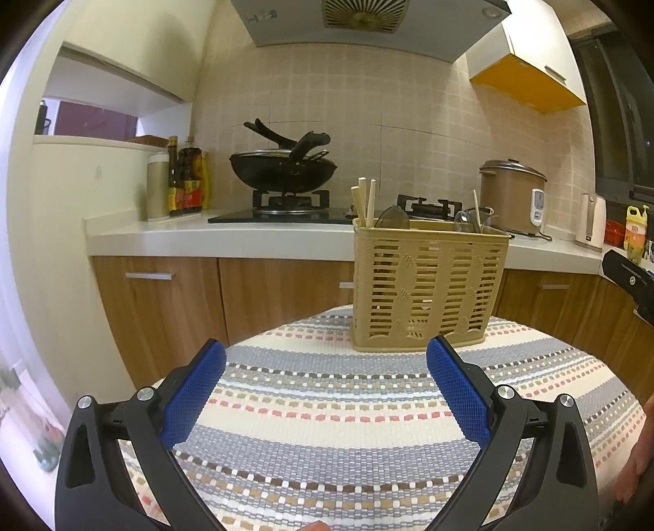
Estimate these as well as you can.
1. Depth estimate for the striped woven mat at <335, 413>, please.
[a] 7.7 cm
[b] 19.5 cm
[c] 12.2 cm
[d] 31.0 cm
[b] 19.5 cm
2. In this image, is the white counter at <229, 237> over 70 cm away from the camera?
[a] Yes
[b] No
[b] No
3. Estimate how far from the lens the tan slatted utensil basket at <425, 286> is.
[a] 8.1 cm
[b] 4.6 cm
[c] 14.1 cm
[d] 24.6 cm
[d] 24.6 cm
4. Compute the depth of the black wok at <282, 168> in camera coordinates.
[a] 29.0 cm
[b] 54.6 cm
[b] 54.6 cm
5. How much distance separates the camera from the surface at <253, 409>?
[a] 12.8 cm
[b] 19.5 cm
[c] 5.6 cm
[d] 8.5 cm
[b] 19.5 cm
